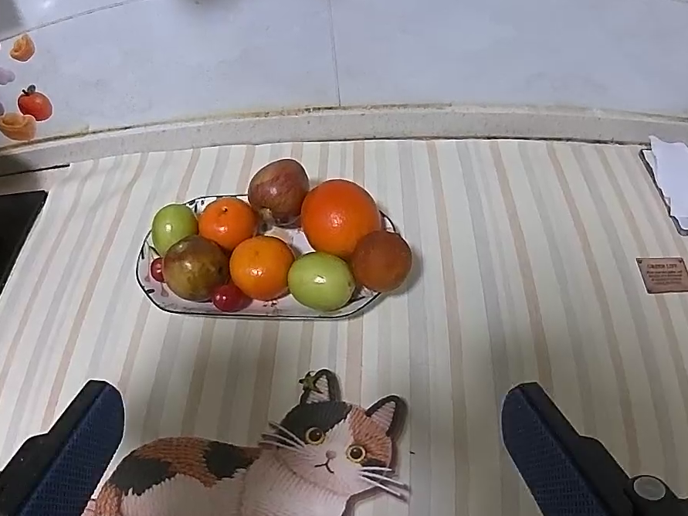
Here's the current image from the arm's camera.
> Does the left side of the frame lie nearer to the oval white plate seen at (191, 307) than the right side does?
yes
> Suppose the oval white plate seen at (191, 307) gets bumped rightward in the photo. Does that move it toward the centre?
yes
